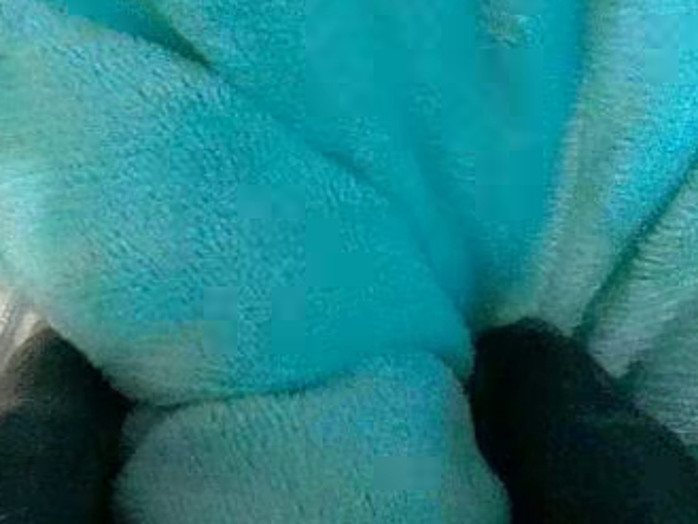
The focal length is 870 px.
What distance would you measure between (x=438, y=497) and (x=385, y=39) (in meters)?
0.04

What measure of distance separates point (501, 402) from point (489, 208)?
0.064ft

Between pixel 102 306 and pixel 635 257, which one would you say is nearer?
pixel 102 306

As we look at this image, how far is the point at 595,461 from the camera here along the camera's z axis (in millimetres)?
72

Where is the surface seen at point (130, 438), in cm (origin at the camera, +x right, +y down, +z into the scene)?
(-1.9, 1.6, 7.4)

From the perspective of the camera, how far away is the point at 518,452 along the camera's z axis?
0.08 meters

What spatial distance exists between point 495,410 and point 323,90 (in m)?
0.04

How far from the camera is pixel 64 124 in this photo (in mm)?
72

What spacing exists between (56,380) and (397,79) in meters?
0.04

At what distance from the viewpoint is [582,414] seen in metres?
0.08

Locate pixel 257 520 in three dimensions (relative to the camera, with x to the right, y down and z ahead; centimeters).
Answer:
(-0.7, 2.0, 6.5)

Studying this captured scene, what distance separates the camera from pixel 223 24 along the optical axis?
0.239 ft

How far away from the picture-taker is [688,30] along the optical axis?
8.4 centimetres

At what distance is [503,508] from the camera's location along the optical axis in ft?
0.25

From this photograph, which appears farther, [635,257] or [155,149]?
[635,257]

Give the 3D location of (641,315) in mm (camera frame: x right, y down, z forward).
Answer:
(29, 6, 91)

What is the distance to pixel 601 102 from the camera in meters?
0.09

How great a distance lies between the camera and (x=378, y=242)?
7.9cm

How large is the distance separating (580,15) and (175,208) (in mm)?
42
